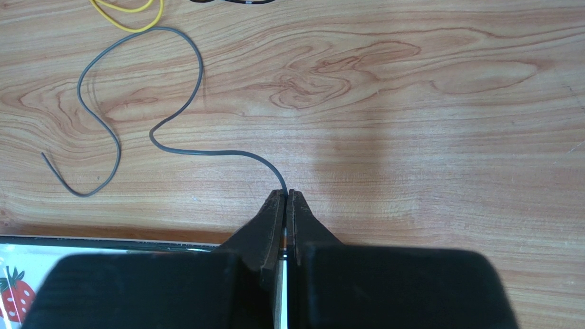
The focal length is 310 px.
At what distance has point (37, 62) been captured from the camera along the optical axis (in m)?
0.220

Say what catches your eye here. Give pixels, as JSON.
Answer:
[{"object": "thin grey cable", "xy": [164, 121]}]

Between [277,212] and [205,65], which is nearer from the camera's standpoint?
[277,212]

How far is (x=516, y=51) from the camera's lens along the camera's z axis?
0.470 ft

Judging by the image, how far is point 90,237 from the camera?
0.745ft

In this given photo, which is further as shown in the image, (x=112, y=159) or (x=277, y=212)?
(x=112, y=159)

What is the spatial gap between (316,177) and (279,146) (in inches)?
1.11

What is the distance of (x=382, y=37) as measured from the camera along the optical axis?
15.7cm

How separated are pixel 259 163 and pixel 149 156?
83 mm

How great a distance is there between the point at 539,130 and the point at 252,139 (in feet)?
0.483

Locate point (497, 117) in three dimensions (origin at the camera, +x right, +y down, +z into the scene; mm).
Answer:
(100, -23, 151)

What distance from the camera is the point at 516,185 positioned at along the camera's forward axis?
0.154 metres

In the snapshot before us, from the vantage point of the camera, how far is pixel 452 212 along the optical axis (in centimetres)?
16.5

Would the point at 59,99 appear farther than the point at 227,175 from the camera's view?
Yes

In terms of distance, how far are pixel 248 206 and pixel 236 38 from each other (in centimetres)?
10.2

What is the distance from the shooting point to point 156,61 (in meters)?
0.194

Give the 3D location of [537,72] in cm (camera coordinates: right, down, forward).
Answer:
(11.3, -4.3, 14.3)

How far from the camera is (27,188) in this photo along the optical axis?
25.1 centimetres
